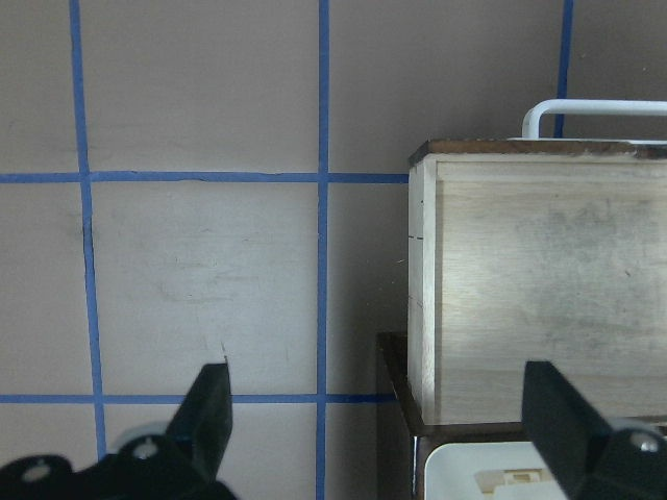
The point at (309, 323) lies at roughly 51.4 cm from the camera.
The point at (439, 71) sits 48.3 cm from the camera.
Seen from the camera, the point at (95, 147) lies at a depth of 48.3 cm.
